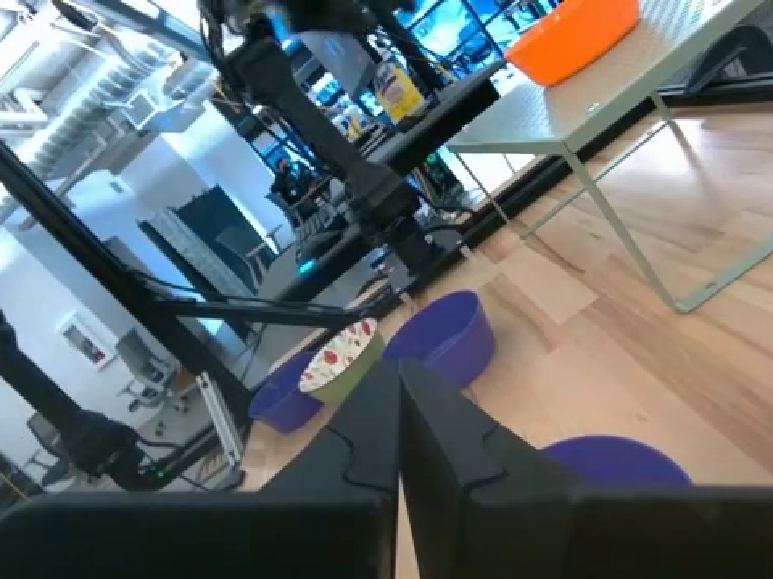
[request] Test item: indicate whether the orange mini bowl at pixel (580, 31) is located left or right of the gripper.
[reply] Right
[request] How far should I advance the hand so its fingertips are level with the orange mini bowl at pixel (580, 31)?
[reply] 38.1 cm
